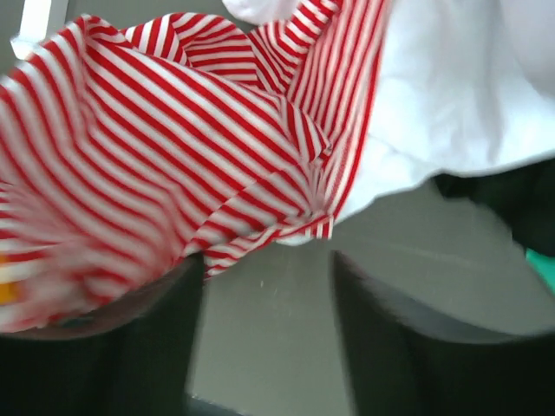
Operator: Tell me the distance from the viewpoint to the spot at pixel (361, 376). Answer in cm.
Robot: 9.7cm
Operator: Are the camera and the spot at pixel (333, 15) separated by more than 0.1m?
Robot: yes
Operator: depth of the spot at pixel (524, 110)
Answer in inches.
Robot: 7.3in
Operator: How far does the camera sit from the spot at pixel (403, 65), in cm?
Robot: 23.0cm
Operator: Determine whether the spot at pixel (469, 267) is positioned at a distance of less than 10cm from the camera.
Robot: no
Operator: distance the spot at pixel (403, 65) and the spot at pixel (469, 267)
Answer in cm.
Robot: 16.5cm
